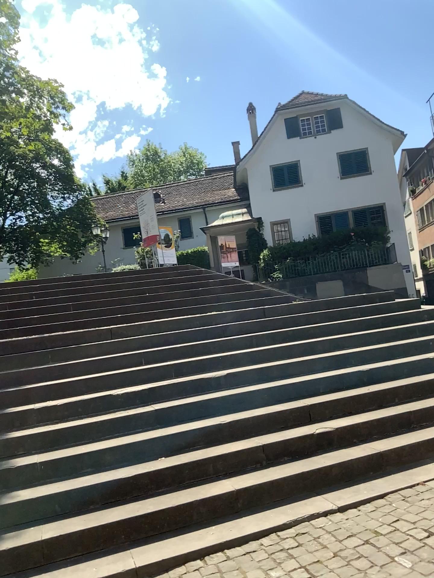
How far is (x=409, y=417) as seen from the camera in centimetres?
422

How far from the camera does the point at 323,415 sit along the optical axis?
417 centimetres

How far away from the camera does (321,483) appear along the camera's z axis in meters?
3.37

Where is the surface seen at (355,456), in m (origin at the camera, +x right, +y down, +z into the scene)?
(1.04, 1.28, 3.66)

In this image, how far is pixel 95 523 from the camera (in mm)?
2959

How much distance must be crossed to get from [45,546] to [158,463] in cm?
94

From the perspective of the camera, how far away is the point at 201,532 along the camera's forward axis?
2.90 metres

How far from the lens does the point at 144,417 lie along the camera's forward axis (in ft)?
13.4

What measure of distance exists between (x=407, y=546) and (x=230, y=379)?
2477 mm

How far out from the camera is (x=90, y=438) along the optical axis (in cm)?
379

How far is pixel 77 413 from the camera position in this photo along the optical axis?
4129mm

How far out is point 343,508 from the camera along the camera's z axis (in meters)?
3.03

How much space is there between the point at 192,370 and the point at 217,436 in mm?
1177

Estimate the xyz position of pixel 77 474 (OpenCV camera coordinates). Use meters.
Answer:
(-0.99, 1.32, 3.40)

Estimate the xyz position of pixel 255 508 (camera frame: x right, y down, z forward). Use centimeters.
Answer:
(24, 144, 314)
